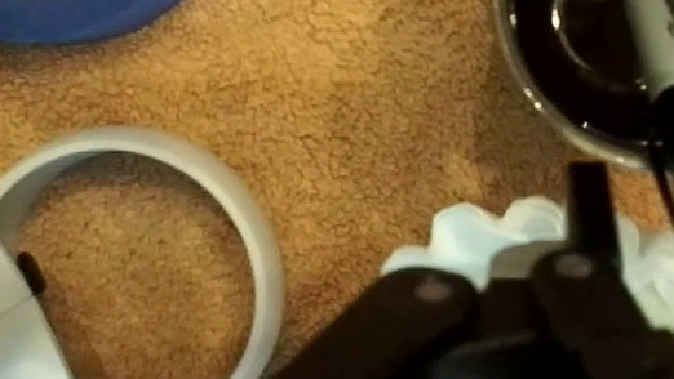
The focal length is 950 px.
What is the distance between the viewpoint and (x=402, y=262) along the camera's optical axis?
0.235 metres

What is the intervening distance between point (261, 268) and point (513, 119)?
3.26 inches

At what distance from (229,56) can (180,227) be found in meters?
0.055

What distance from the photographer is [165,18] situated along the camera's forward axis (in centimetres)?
29.6

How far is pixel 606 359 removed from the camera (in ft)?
0.316

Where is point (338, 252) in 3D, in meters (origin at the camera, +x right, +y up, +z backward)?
(0.001, -0.019, -0.293)

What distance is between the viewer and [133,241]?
0.309 m

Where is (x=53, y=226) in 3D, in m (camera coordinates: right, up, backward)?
(-0.084, -0.010, -0.313)

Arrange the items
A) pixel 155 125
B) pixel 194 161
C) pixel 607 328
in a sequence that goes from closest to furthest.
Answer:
pixel 607 328 < pixel 194 161 < pixel 155 125

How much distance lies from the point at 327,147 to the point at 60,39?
79 millimetres

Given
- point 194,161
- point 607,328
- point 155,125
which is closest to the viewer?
point 607,328

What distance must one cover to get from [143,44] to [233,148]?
1.61 inches

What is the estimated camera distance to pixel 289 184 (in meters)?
0.295

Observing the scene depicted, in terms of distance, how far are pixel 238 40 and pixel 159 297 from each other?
3.25 inches

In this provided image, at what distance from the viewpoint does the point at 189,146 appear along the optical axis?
28.2 centimetres

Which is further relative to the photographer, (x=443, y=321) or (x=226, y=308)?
(x=226, y=308)

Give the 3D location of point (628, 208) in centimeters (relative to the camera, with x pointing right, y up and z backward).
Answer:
(8.5, -0.6, -27.1)

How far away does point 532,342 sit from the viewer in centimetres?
11.7

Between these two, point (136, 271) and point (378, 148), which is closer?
point (378, 148)

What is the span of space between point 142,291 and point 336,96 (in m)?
0.085

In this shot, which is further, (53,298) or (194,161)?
(53,298)

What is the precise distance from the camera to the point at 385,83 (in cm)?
28.5

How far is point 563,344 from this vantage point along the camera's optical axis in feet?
0.341
